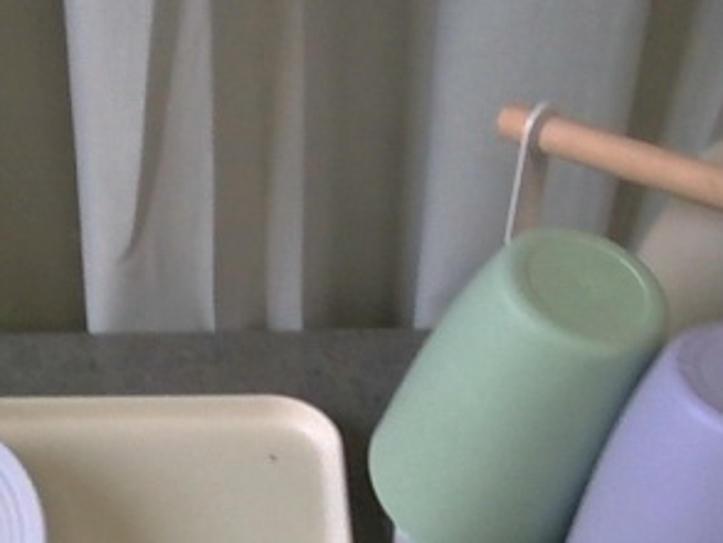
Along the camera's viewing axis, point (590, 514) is 29.4 centimetres out.
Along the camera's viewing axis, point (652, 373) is 27.2 centimetres out.
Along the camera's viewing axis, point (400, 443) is 34.4 centimetres out.
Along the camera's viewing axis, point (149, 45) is 44.0 centimetres out.
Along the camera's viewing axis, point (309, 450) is 46.8 centimetres out.
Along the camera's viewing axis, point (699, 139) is 49.7 centimetres out.
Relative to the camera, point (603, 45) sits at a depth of 45.1 centimetres.
